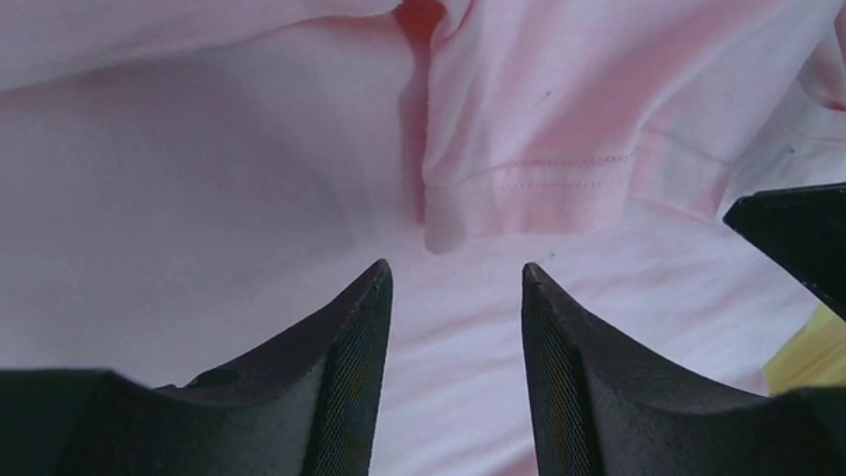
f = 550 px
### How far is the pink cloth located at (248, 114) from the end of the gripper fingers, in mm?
Approximately 68 millimeters

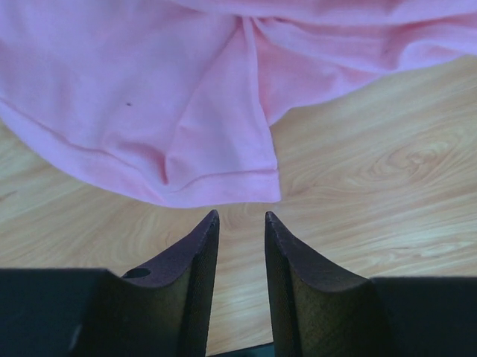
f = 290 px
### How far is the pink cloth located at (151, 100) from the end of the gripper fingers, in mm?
Approximately 86 millimeters

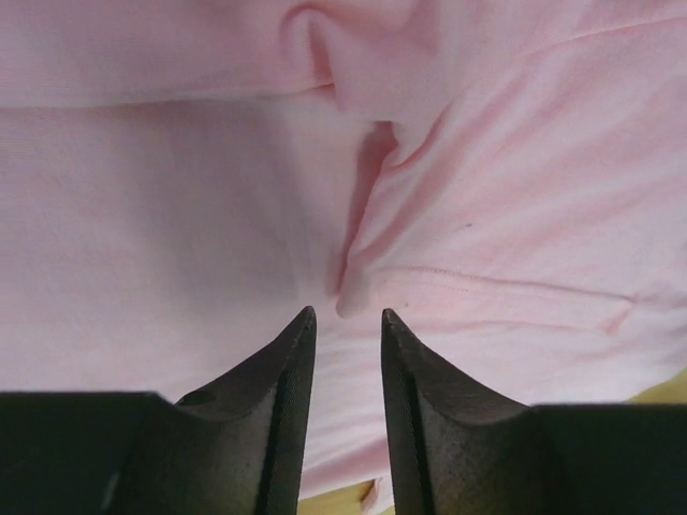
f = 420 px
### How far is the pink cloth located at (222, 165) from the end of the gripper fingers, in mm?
Approximately 67 millimeters

